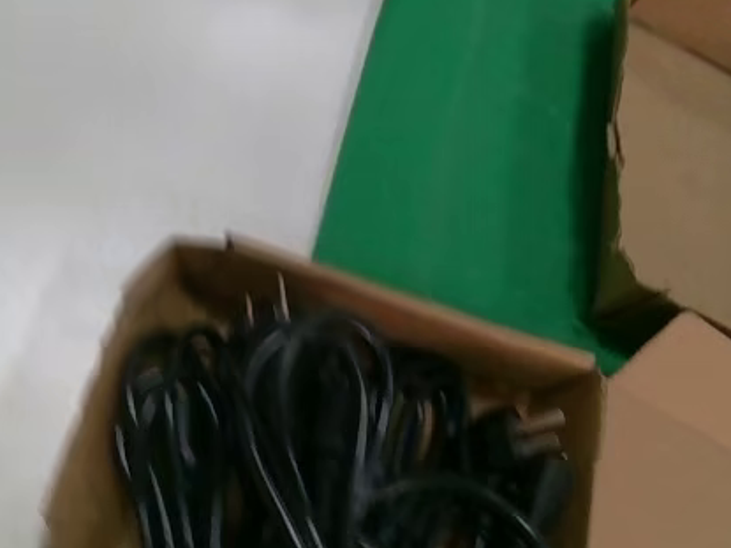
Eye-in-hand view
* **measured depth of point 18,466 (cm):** 26.7
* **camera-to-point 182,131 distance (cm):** 35.0
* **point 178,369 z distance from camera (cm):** 27.8
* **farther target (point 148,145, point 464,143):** point 464,143
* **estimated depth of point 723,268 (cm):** 45.7
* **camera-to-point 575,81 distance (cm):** 47.0
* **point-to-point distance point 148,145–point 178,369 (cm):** 12.4
